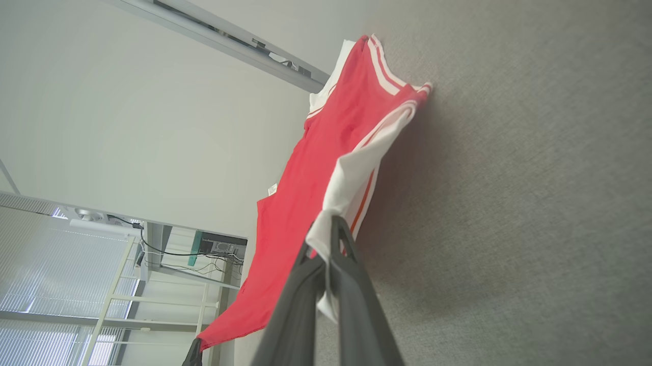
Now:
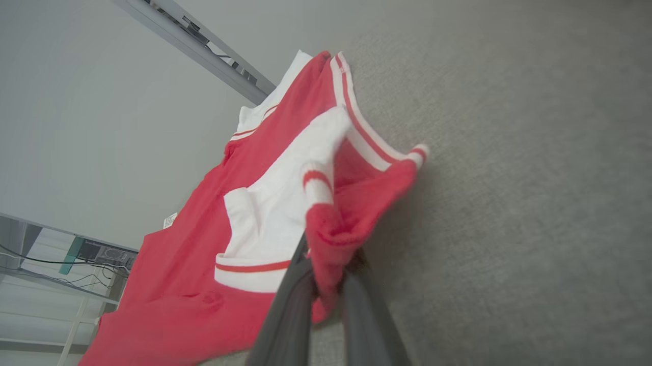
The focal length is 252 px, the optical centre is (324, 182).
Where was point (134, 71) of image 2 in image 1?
[223, 92]
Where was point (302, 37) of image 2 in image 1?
[343, 28]
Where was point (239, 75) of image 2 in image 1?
[296, 72]
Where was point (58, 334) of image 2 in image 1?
[192, 317]
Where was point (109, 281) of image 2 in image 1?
[222, 268]
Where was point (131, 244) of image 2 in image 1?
[239, 232]
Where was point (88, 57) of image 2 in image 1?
[191, 89]
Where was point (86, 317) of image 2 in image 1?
[209, 302]
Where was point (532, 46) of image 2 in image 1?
out of view
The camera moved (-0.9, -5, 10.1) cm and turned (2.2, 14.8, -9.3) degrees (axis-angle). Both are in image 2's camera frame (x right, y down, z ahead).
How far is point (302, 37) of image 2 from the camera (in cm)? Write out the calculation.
Same point in image 1: (343, 28)
Lens distortion: small
Corrected for the turn = (343, 28) rotated by (-2.2, -14.8, 9.3) degrees = (302, 40)
Shift in y = 40 − 37 = 3 px, too small to triangulate
Depth ≈ 54.3 cm
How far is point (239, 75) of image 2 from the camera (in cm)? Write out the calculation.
Same point in image 1: (296, 72)
Lens distortion: small
Corrected for the turn = (296, 72) rotated by (-2.2, -14.8, 9.3) degrees = (247, 69)
Shift in x = 247 − 239 = 8 px, too small to triangulate
Depth ≈ 59.2 cm
